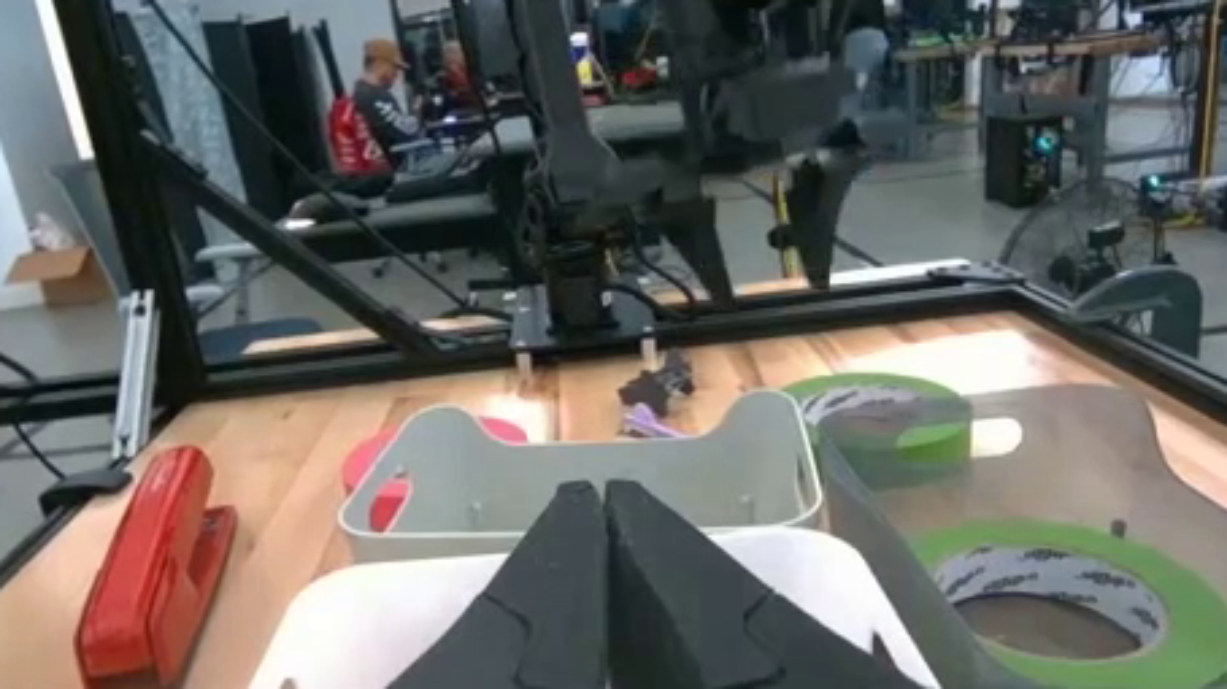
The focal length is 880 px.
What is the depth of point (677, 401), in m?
0.65
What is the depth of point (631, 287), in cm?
78.2
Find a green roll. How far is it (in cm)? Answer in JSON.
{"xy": [1058, 563], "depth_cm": 36.6}
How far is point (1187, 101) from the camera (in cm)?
364.6
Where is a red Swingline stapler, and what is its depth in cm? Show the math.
Pixel: (158, 579)
Endpoints: (106, 559), (209, 600)
Span in pixels = sqrt((209 - 106)^2 + (600 - 559)^2) = 111 px
Physical span: about 5.4 cm
Depth = focal length * physical span / span in pixels = 880 * 5.4 / 111 = 42.8 cm
